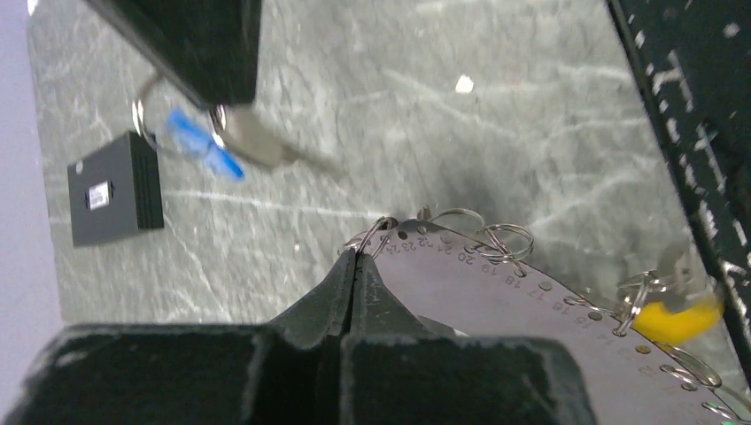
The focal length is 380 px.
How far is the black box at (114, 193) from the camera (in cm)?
39.6
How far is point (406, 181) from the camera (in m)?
0.23
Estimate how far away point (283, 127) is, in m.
0.29
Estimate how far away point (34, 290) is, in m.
0.53
